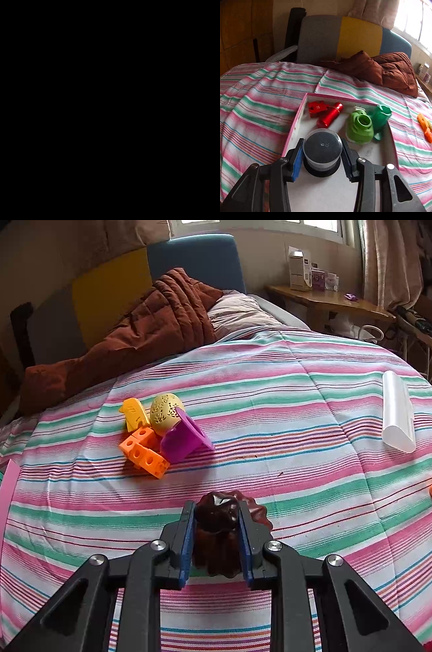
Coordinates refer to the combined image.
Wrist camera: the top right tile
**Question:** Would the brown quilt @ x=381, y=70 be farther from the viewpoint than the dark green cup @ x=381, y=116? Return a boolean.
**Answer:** true

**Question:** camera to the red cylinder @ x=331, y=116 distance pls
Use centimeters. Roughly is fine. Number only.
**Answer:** 19

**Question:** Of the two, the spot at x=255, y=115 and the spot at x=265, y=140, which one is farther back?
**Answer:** spot at x=255, y=115

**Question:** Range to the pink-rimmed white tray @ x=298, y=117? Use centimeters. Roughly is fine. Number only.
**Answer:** 18

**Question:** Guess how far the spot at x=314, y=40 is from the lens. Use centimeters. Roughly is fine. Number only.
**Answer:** 78

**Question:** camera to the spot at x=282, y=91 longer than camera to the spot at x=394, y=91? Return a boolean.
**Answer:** false

